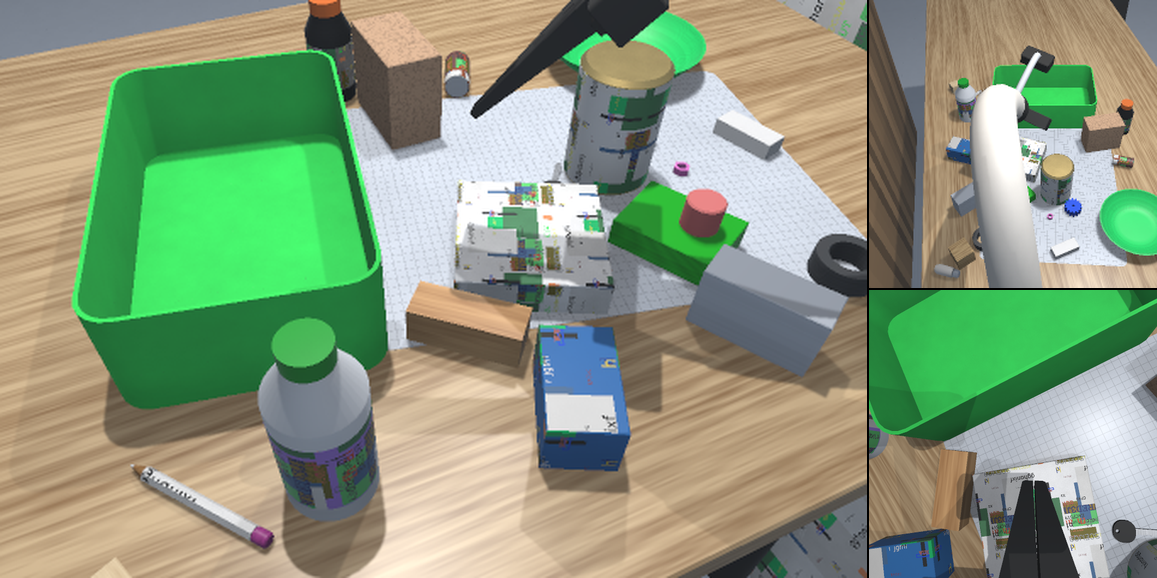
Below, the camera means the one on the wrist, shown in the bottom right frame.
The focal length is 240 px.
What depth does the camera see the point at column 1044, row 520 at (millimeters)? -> about 119 millimeters
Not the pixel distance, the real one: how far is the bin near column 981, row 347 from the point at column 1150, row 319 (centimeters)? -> about 17.8 centimeters
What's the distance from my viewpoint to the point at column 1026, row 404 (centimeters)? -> about 27.6 centimeters
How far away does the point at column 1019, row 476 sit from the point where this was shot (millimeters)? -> about 239 millimeters
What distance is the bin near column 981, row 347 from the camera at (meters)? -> about 0.289 meters
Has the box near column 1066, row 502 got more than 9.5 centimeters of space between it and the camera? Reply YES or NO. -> YES
